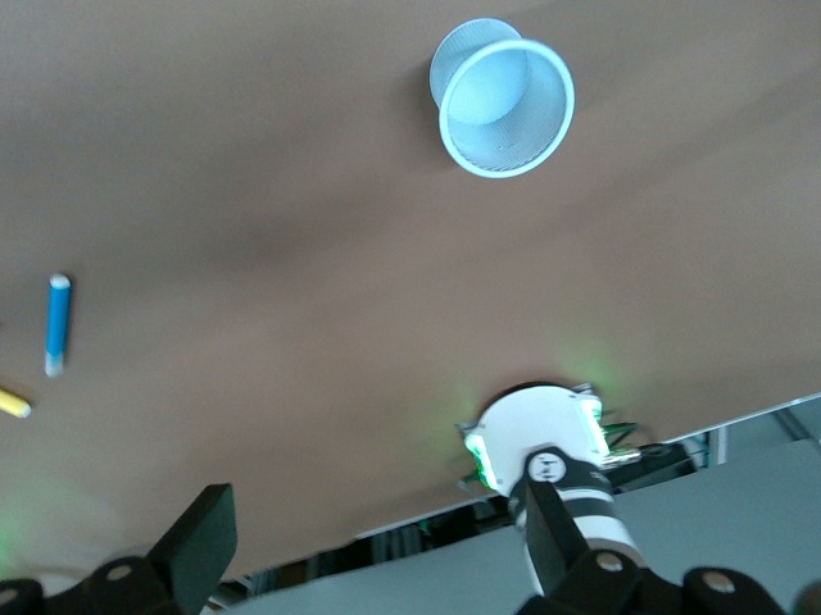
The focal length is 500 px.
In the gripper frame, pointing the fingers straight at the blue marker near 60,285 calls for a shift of 12.5 inches left and 1.9 inches up.
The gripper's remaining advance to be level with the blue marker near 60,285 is 12.2 inches.
